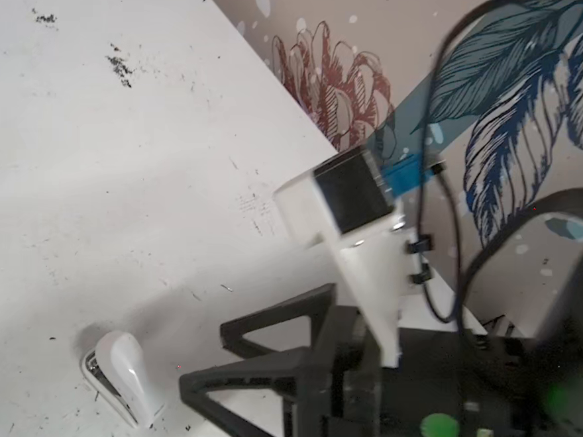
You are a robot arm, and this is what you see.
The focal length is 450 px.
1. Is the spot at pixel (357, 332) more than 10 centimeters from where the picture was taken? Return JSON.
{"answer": true}
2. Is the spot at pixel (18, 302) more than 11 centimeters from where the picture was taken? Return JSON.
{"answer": true}
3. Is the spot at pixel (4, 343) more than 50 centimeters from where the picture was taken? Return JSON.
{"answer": false}
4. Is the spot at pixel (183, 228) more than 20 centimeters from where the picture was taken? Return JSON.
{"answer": true}
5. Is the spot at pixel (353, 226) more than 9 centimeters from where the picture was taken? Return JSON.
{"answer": true}
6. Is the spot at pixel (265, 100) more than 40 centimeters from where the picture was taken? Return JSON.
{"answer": true}
